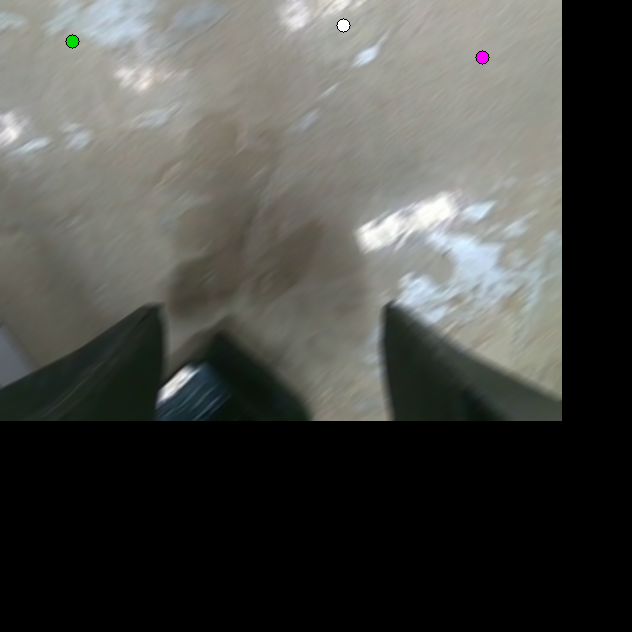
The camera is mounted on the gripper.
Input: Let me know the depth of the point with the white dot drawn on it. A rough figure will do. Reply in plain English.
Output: From where the picture was taken, the point with the white dot drawn on it is about 6 inches away.
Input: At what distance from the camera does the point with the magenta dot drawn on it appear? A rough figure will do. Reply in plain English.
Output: The camera sees the point with the magenta dot drawn on it at a depth of 6 inches.
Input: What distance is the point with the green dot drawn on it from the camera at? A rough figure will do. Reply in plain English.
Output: The estimated depth of the point with the green dot drawn on it from the camera is 5 inches.
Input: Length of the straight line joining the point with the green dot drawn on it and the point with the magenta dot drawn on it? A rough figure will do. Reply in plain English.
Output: From the point with the green dot drawn on it to the point with the magenta dot drawn on it it is 4 inches.
